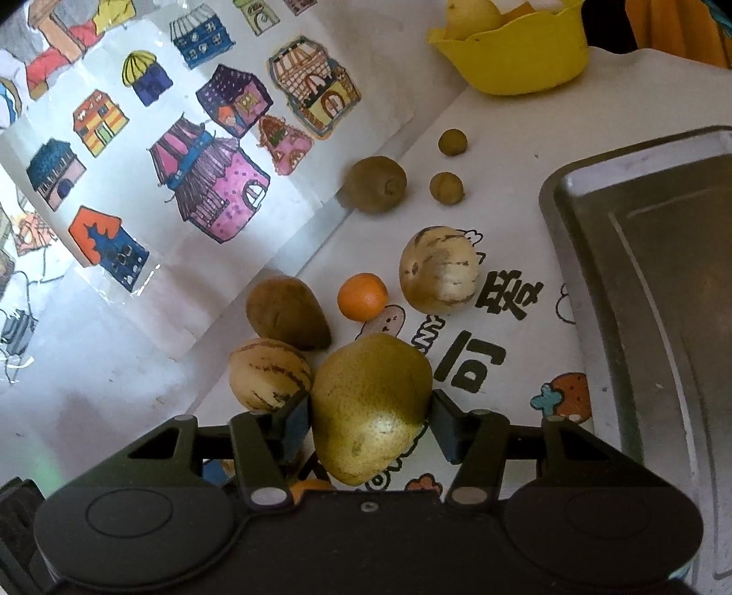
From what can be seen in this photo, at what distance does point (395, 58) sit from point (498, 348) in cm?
35.8

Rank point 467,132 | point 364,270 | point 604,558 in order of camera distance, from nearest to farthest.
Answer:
point 604,558, point 364,270, point 467,132

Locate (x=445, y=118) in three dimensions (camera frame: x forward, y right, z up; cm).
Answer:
(36.8, 9.4, 24.7)

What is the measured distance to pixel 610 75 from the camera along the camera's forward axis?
241 mm

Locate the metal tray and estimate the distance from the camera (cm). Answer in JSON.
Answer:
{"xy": [641, 298], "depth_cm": 13.0}

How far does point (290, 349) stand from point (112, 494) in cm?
17.2

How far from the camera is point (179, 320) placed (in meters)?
0.252

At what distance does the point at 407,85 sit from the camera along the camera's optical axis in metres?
0.340

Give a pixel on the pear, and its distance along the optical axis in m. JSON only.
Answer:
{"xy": [371, 412], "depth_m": 0.117}

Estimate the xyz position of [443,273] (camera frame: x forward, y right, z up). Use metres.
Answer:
(0.171, 0.038, 0.022)

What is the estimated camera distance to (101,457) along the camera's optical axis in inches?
9.32

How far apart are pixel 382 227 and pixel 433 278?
13.7 cm

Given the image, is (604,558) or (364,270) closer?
(604,558)

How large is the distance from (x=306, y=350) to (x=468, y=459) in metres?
0.184

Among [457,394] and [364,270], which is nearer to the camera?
[457,394]

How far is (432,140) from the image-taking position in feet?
1.138

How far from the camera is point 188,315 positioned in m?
0.255

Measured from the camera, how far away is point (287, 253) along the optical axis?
0.312m

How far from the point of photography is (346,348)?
13.9 centimetres
